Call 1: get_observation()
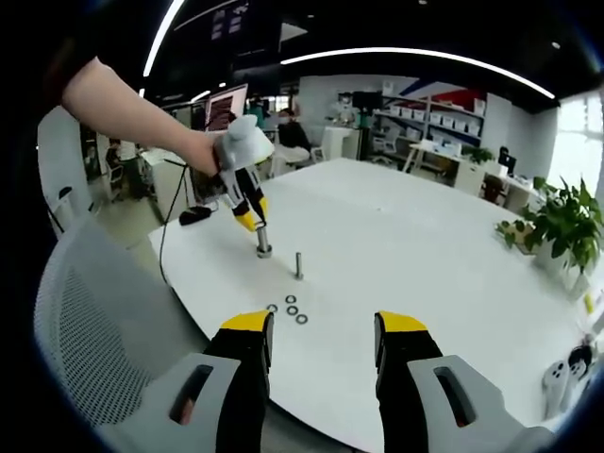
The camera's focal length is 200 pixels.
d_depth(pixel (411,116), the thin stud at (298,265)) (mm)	3659
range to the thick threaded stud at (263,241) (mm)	402
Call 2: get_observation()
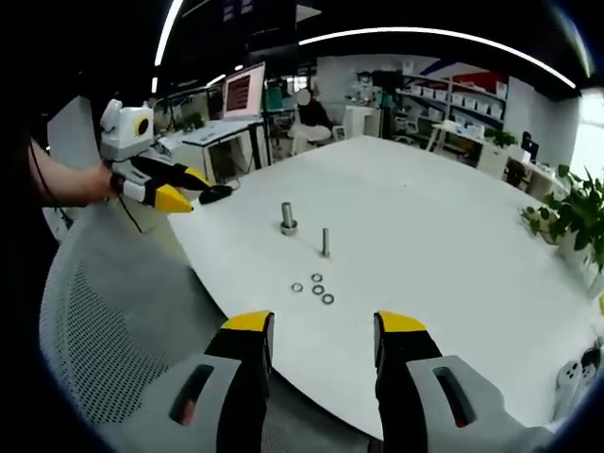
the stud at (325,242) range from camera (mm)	339
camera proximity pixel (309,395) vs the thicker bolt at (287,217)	pixel (309,395)
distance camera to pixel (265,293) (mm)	297
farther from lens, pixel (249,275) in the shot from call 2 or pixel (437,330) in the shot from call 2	pixel (249,275) in the shot from call 2
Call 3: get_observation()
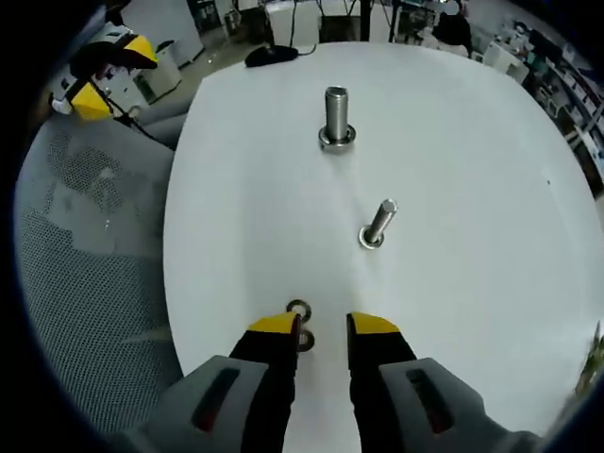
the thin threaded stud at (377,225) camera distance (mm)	116
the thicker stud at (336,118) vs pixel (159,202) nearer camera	thicker stud at (336,118)
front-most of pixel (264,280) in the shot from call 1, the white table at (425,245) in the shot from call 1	pixel (264,280) in the shot from call 1
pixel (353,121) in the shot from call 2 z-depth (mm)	3088
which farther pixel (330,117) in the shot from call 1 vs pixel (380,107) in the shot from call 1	pixel (330,117) in the shot from call 1
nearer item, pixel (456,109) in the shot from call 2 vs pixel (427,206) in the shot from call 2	pixel (427,206) in the shot from call 2
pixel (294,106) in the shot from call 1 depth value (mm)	5263
